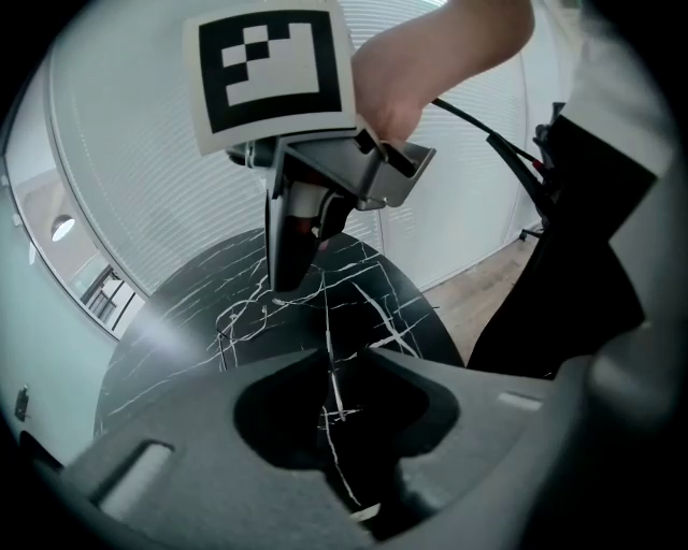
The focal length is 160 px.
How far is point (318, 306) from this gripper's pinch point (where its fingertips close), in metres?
0.081

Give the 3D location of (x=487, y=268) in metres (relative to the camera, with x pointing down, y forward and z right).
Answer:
(-0.024, 0.979, 1.067)

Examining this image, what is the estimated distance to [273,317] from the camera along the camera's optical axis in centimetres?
18.4

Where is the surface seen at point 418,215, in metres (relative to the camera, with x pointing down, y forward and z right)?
(-0.240, 0.641, 0.320)

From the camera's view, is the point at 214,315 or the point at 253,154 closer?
the point at 253,154

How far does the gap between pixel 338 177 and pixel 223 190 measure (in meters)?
0.511

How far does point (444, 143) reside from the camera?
0.477m

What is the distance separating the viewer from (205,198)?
15.23 inches

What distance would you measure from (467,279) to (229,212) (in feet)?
4.426

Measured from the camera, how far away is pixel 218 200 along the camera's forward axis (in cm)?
40.6

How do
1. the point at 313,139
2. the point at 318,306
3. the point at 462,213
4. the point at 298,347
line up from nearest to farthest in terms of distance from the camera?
the point at 313,139 → the point at 298,347 → the point at 318,306 → the point at 462,213

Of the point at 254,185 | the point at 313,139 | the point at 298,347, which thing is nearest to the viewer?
the point at 313,139

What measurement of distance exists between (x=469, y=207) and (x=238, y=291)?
1.011 m

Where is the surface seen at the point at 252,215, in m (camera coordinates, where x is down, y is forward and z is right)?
(-0.180, 0.467, -0.295)

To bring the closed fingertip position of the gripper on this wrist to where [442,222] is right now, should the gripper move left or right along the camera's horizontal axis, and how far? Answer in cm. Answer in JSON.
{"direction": "right", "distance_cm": 47.0}

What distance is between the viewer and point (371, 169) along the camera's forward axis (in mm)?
94

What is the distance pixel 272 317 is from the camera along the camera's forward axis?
18.5 centimetres

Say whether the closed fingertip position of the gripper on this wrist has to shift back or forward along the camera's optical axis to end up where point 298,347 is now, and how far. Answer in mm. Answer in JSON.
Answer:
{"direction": "forward", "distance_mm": 40}

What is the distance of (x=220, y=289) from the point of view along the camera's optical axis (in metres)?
0.255

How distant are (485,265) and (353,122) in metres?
1.408

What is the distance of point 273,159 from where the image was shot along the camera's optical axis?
3.20 inches

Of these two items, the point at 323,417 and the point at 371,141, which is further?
the point at 323,417

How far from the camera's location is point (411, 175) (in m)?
0.124

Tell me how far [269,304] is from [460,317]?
1.032 m

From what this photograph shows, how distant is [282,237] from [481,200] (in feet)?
3.402

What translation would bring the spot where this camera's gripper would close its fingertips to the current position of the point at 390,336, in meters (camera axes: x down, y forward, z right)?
(0.006, 0.027, 0.034)

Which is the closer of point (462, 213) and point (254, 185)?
point (254, 185)
